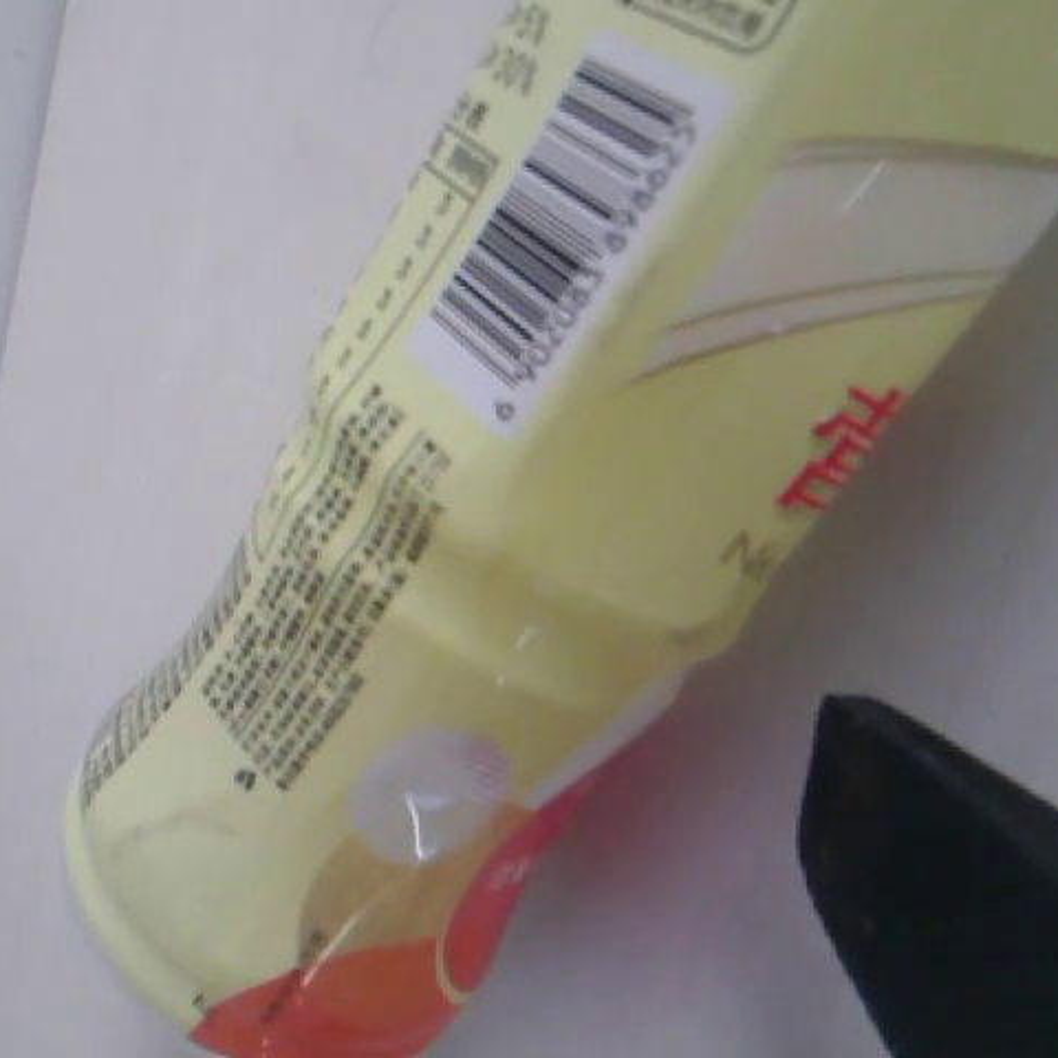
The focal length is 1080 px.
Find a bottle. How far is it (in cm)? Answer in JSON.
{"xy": [688, 243], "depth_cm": 9.9}
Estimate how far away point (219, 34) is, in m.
0.211
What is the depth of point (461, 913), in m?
0.133
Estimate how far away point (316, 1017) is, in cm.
13.1
